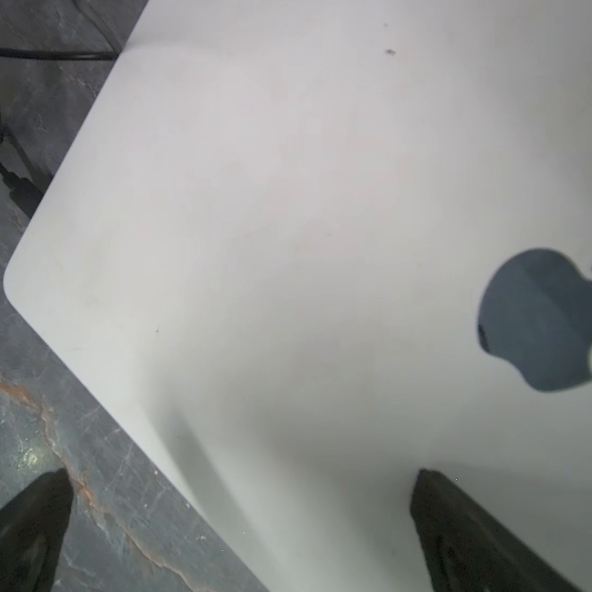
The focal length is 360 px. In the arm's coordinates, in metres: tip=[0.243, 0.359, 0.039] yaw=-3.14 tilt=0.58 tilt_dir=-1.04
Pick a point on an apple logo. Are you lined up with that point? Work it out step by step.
Apple logo: at (545, 311)
Where the gripper would land: (261, 463)
Gap right in the picture: about 0.073 m
Gap up in the picture: about 0.045 m
Picture right, in the arm's axes = (cos(yaw), sin(yaw)) = (cos(-3.14), sin(-3.14)) = (-1.000, -0.002)
Picture up, in the arm's axes = (-sin(yaw), cos(yaw)) = (0.002, -1.000)
Move = gap right * picture right + gap up * picture up = 0.073 * (-1.000, -0.002) + 0.045 * (0.002, -1.000) = (-0.073, -0.045) m
Target = tip + move = (0.243, 0.359) + (-0.073, -0.045) = (0.170, 0.314) m
Length of the move = sqrt((-0.073)^2 + (-0.045)^2) = 0.086 m
Lined up (within 0.02 m)? 0.086 >= 0.02, so no
